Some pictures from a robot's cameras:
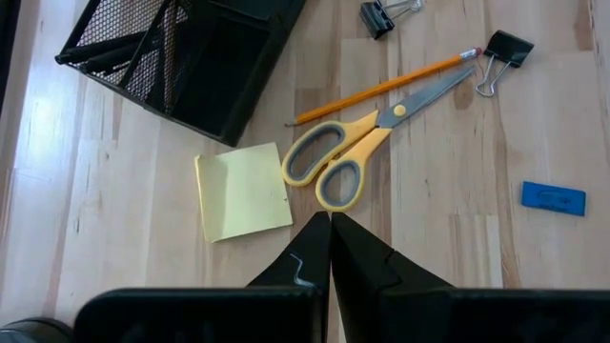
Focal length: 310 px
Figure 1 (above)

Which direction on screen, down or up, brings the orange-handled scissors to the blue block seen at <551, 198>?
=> Down
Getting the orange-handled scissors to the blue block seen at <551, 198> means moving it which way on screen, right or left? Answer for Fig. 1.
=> Right
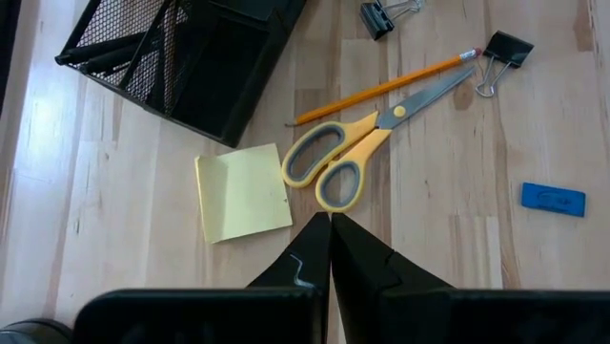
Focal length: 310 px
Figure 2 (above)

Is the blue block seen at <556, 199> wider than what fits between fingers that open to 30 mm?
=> No
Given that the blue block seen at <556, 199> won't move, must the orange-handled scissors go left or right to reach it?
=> Right
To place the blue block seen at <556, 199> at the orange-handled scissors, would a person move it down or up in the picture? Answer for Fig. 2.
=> Up
